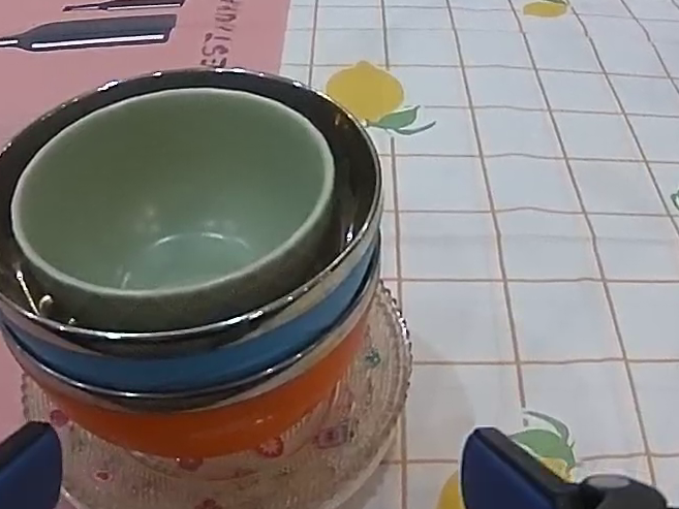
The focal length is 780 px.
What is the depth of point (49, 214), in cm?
23.6
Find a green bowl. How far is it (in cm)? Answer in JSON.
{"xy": [175, 208], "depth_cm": 26.7}
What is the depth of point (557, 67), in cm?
47.7
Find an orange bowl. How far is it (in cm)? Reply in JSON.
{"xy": [186, 436], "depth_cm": 22.1}
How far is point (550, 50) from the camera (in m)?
0.494
